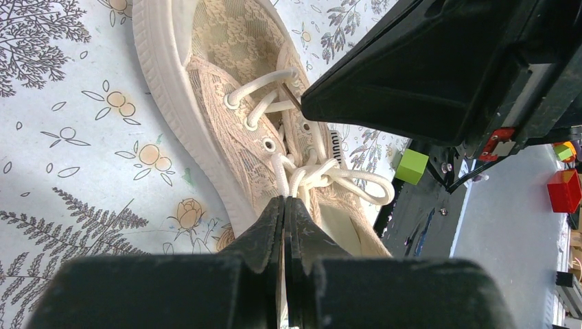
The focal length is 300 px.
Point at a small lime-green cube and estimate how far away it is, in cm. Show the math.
Pixel: (413, 162)
Edges: (406, 181), (417, 152)
Size in the image = sqrt((417 - 406)**2 + (181 - 152)**2) = 31 px
Actual size ~ 3.4 cm
Depth = focal length * actual size / size in the image = 300 * 3.4 / 31 = 32.9 cm
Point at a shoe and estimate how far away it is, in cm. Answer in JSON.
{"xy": [211, 42], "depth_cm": 16.7}
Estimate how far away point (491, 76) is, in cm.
11.2
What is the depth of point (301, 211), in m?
0.119
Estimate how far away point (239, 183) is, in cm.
15.9
